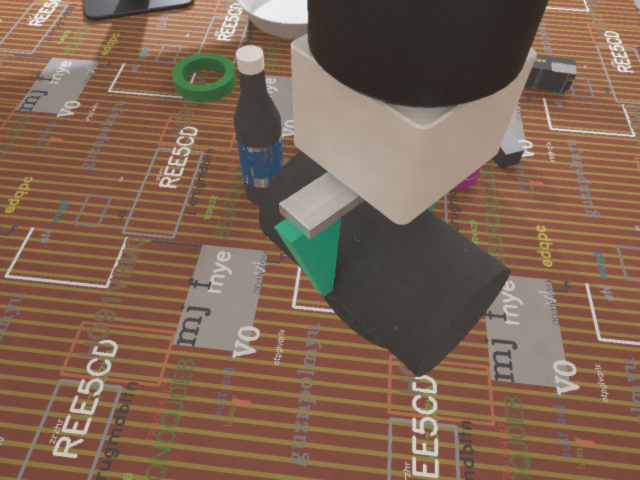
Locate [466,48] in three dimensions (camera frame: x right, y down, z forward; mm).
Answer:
(37, -49, 126)

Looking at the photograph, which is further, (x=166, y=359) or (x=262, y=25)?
(x=262, y=25)

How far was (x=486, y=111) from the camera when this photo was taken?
6.30 inches

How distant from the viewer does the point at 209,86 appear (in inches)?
33.08

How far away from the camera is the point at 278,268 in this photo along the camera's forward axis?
661mm

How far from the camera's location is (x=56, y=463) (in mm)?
519

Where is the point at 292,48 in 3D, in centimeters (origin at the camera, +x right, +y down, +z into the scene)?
(-0.9, -6.3, 16.2)

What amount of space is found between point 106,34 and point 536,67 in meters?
0.803

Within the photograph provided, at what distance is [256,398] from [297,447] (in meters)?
0.071

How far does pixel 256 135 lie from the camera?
611 mm

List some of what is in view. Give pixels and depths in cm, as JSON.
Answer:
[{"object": "block", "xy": [509, 151], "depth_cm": 75.2}, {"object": "mug", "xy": [397, 274], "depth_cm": 21.3}]

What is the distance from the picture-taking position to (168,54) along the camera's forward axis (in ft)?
3.051

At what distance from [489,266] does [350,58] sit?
0.381 feet

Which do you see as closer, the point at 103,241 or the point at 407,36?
the point at 407,36

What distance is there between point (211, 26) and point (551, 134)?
0.669 meters

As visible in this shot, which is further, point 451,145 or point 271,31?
point 271,31

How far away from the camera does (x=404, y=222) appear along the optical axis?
17.1 cm

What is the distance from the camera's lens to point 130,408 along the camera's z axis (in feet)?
1.813
